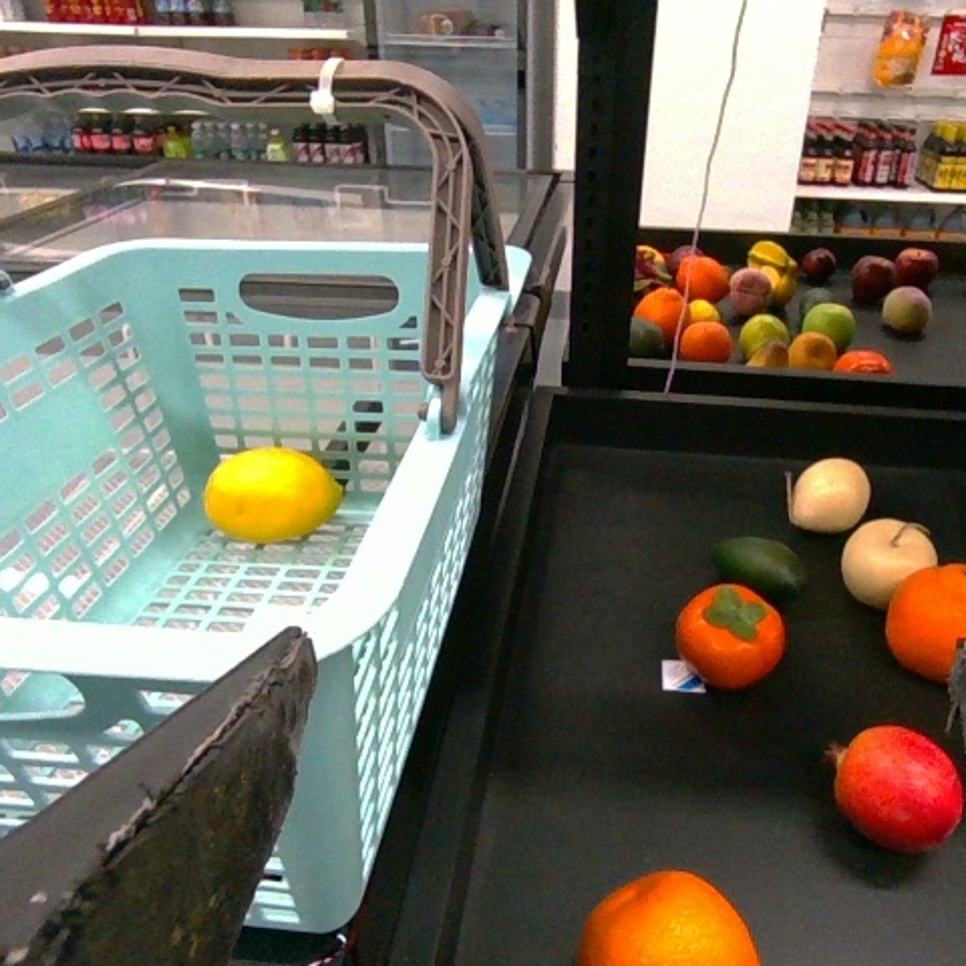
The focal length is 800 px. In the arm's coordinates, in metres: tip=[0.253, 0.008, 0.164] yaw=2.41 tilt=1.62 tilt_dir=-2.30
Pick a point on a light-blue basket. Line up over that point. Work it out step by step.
Light-blue basket: at (39, 667)
Going straight down, the gripper lands: below the picture
Error right in the picture ≈ -0.130 m
Error up in the picture ≈ 0.066 m
Picture right, in the arm's axes = (cos(yaw), sin(yaw)) = (cos(2.41), sin(2.41)) = (-0.744, 0.668)
Picture up, in the arm's axes = (-sin(yaw), cos(yaw)) = (-0.668, -0.744)
Move = error right * picture right + error up * picture up = -0.130 * (-0.744, 0.668) + 0.066 * (-0.668, -0.744) = (0.053, -0.136) m
Target = tip + move = (0.253, 0.008) + (0.053, -0.136) = (0.306, -0.128) m
Distance to move = sqrt(0.053^2 + (-0.136)^2) = 0.146 m
Lined up before the move (within 0.02 m)? 0.146 >= 0.02, so no
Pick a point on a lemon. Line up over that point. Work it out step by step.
Lemon: at (274, 494)
Going straight down, the gripper lands: below the picture
Error right in the picture ≈ -0.185 m
Error up in the picture ≈ 0.371 m
Picture right, in the arm's axes = (cos(yaw), sin(yaw)) = (cos(2.41), sin(2.41)) = (-0.744, 0.668)
Picture up, in the arm's axes = (-sin(yaw), cos(yaw)) = (-0.668, -0.744)
Move = error right * picture right + error up * picture up = -0.185 * (-0.744, 0.668) + 0.371 * (-0.668, -0.744) = (-0.110, -0.400) m
Target = tip + move = (0.253, 0.008) + (-0.110, -0.400) = (0.143, -0.392) m
Distance to move = sqrt((-0.110)^2 + (-0.400)^2) = 0.415 m
Lined up before the move (within 0.02 m)? 0.415 >= 0.02, so no
